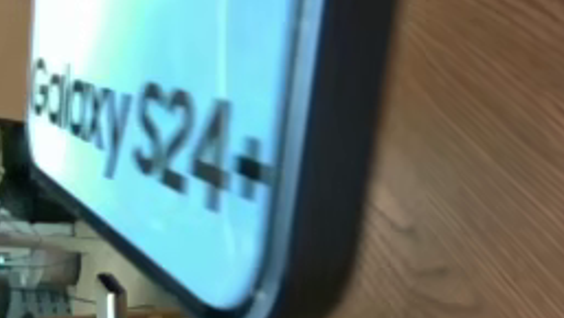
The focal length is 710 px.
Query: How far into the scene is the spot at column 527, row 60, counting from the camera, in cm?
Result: about 40.0 cm
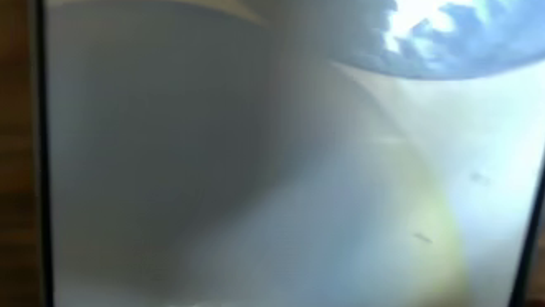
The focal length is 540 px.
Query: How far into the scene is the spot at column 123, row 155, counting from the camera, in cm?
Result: about 7.5 cm
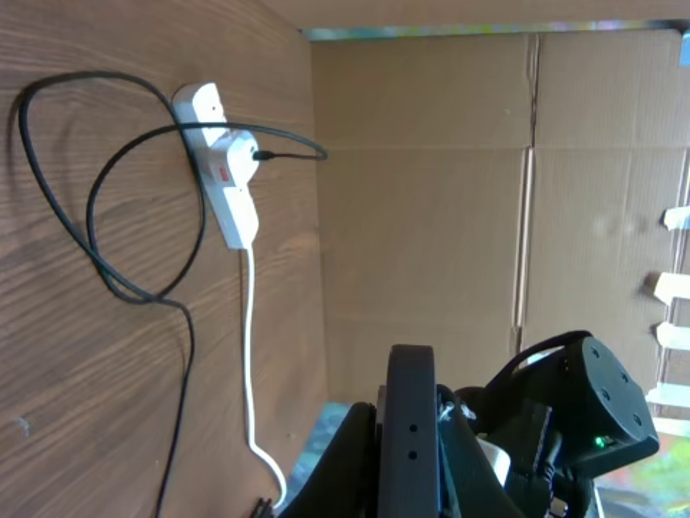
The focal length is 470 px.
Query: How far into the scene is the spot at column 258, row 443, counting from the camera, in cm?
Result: about 73.6 cm
